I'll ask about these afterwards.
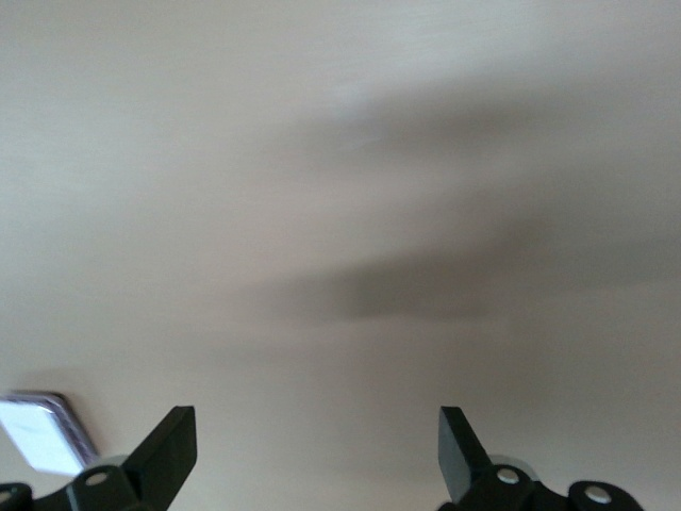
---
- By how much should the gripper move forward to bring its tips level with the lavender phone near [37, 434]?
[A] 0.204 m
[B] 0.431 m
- A
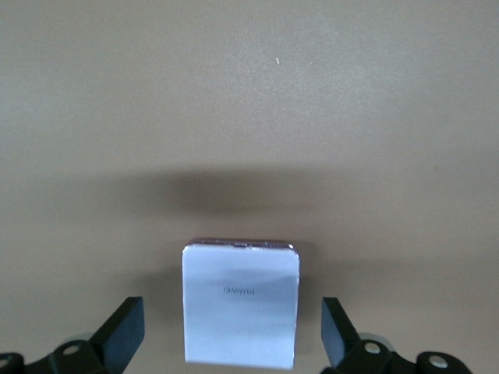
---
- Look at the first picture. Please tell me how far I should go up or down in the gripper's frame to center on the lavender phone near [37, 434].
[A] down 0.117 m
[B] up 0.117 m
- A
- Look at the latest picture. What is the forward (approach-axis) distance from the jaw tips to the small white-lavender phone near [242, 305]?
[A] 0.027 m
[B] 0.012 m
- A
